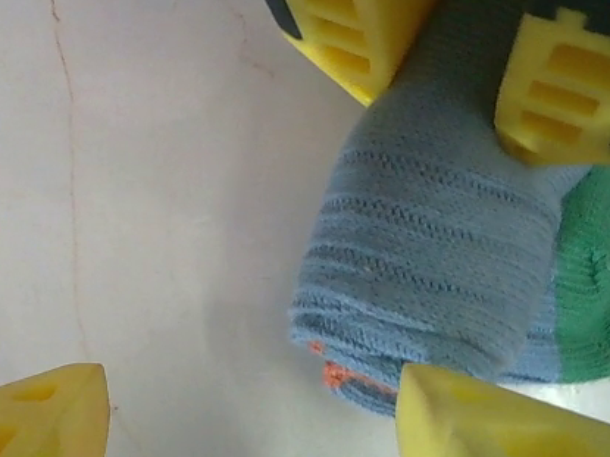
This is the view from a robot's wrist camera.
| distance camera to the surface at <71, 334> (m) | 0.13 |
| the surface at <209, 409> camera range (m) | 0.14 |
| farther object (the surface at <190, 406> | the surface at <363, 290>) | surface at <190, 406> |
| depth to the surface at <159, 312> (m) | 0.14 |
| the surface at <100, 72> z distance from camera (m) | 0.15 |
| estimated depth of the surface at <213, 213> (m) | 0.15 |
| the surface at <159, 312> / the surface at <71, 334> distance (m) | 0.02 |
